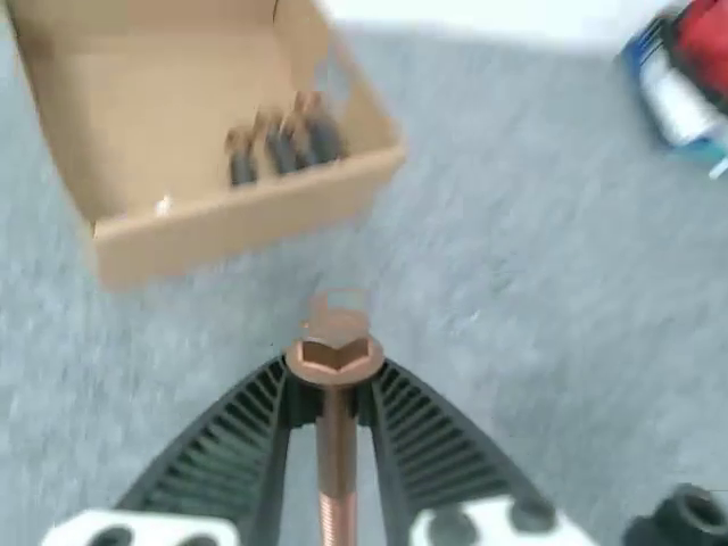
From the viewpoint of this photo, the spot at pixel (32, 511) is 9 in away.
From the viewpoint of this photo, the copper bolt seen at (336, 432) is 5 in away.
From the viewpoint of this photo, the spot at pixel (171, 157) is 13 in away.
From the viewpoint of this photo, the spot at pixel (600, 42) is 23 in away.
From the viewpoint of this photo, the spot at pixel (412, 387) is 4 in away.
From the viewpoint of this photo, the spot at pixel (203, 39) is 15 in away.
